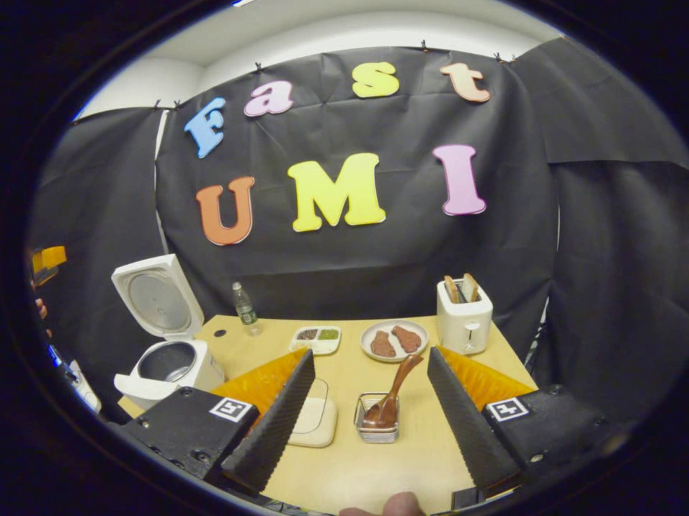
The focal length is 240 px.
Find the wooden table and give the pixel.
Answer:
[369,465]

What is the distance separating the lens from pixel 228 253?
973 mm

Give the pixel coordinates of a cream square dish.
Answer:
(317, 422)

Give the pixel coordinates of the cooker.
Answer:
(169, 361)

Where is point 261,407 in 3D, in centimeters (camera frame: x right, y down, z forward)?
(-3.8, 7.2, 7.5)

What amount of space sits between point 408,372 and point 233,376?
520 millimetres

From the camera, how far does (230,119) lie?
2.747 feet

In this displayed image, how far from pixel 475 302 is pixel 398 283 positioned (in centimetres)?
38.0

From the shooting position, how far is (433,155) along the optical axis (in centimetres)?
75.7

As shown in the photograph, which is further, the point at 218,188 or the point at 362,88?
the point at 218,188

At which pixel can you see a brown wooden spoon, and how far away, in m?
(392, 391), 0.330 m

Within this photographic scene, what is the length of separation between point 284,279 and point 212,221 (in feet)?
1.573

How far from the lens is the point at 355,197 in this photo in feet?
2.801

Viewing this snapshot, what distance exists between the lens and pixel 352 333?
72.9cm

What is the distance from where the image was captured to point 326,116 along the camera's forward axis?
80.7 cm

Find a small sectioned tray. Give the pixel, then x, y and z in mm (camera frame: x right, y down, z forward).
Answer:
[317,339], at (-93, 297, 704)

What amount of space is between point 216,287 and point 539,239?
149.0cm

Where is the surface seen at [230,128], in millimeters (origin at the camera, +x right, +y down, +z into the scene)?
(-578, -708, 851)

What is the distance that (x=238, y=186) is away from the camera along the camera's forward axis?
0.911 meters

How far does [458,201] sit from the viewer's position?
29.82 inches

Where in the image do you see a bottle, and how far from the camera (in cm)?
[244,307], 76.1 cm

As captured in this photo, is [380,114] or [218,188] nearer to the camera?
[380,114]

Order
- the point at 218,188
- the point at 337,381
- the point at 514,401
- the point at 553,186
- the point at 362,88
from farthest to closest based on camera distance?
the point at 218,188 → the point at 362,88 → the point at 553,186 → the point at 337,381 → the point at 514,401
